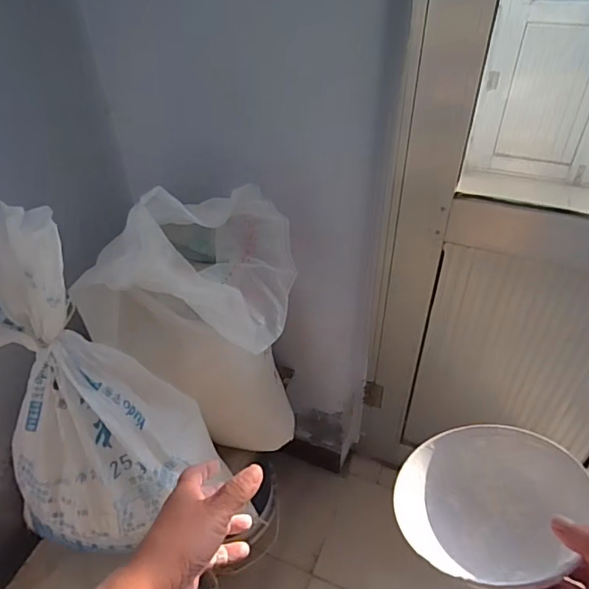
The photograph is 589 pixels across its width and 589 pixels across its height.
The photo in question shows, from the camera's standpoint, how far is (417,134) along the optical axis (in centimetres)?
80.5

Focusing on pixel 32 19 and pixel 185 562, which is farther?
pixel 32 19

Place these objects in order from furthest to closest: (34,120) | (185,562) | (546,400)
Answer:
(546,400) → (34,120) → (185,562)

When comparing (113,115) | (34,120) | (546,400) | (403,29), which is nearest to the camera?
(403,29)

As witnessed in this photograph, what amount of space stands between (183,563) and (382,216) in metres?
0.727

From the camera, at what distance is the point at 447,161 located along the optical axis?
32.00 inches

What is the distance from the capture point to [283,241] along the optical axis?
830 millimetres

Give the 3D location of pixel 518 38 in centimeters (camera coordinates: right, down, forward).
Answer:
(108.8, -124.0, 232.8)

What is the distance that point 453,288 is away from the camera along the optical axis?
39.46 inches

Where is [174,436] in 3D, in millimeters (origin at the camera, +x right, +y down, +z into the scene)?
(-196, 232, 791)

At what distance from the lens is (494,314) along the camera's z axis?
40.03 inches

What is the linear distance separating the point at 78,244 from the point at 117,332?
31.0 centimetres

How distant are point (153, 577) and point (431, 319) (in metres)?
0.854

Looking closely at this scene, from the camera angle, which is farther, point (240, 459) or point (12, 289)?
point (240, 459)

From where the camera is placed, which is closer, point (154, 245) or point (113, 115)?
point (154, 245)

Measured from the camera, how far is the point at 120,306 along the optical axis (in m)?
0.795

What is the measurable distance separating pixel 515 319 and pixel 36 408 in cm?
89.9

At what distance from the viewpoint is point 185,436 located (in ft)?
2.704

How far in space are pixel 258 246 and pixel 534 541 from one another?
59.1cm

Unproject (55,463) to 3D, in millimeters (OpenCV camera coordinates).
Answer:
(-362, 256, 734)

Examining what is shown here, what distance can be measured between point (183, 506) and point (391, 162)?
2.204 feet

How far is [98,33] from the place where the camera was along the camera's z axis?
34.14 inches

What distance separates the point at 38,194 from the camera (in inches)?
35.56
